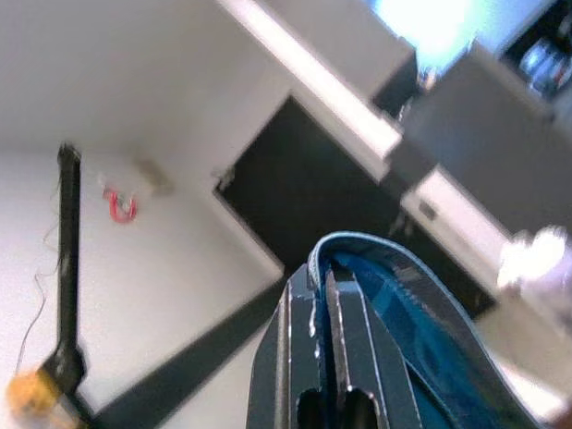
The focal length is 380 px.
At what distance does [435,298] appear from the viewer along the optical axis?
157 millimetres

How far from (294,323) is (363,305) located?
0.016 meters

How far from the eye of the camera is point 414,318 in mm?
156

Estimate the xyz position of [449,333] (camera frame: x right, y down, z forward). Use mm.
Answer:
(67, 49, 152)

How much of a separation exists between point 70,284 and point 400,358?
1075 mm

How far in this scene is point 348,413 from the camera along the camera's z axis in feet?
0.219

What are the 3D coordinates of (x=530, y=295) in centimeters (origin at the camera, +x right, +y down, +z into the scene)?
(28.3, 9.3, 42.6)

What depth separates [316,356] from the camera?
0.075 meters

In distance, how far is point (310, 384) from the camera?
7.0 centimetres

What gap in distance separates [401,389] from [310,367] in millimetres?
17

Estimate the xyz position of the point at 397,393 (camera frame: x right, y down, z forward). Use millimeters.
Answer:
(20, 33, 68)

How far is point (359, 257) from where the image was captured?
150mm

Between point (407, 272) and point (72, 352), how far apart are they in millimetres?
1090

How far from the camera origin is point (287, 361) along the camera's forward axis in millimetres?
73

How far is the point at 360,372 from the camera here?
0.070 m

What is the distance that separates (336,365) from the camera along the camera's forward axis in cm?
7.3

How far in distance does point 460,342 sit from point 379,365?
9.7 centimetres

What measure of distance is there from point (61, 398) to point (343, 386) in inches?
47.27
